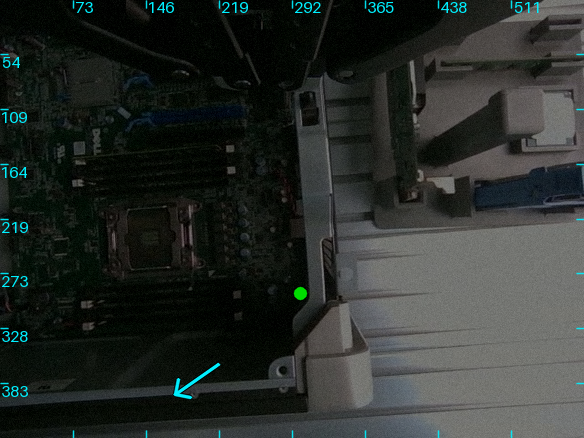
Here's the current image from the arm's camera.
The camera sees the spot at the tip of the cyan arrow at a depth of 19.8 cm.
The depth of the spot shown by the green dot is 34.4 cm.
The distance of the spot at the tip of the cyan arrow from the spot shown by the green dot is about 16.5 cm.
